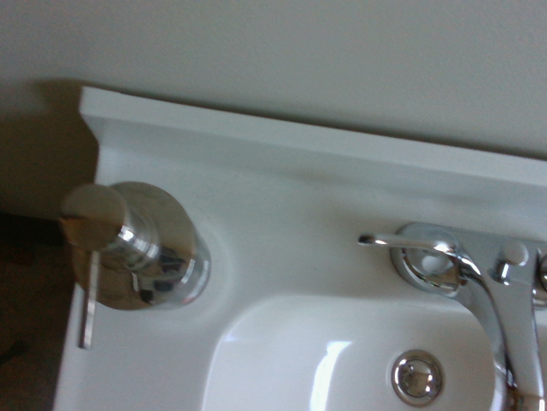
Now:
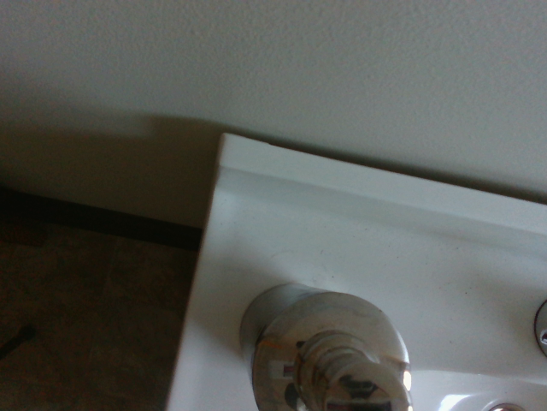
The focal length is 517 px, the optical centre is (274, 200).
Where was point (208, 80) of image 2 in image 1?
[40, 32]
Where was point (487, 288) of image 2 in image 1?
[346, 221]
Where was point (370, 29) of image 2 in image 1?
out of view
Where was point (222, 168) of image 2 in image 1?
[85, 117]
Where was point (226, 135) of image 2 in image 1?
[87, 90]
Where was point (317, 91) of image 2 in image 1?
[118, 30]
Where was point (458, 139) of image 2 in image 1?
[253, 69]
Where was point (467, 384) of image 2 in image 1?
[331, 304]
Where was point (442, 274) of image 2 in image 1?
[305, 210]
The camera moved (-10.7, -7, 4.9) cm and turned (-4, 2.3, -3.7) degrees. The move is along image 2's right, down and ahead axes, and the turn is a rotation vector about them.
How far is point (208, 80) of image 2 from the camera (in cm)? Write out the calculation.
Same point in image 1: (40, 32)
Lens distortion: small
With the camera's turn undone = (40, 32) rotated by (4, -2.3, 3.7) degrees = (21, -29)
Disparity in x = 21 - 208 = -187 px
Pixels from centre = 21 - 274 = -253 px
Depth = (focal length * move right - pixels from centre * move ahead) / disparity = (517 * (-10.7) - (-253) * 4.9) / (-187) = (-5531.9 - (-1239.7)) / (-187) = -4292.2 / (-187) = 23.0 cm
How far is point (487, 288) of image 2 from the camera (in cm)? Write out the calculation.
Same point in image 1: (346, 221)
Lens distortion: small
With the camera's turn undone = (346, 221) rotated by (4, -2.3, 3.7) degrees = (325, 189)
Disparity in x = 325 - 487 = -162 px
Pixels from centre = 325 - 274 = 51 px
Depth = (focal length * move right - pixels from centre * move ahead) / disparity = (517 * (-10.7) - 51 * 4.9) / (-162) = (-5531.9 - 249.9) / (-162) = -5781.8 / (-162) = 35.7 cm
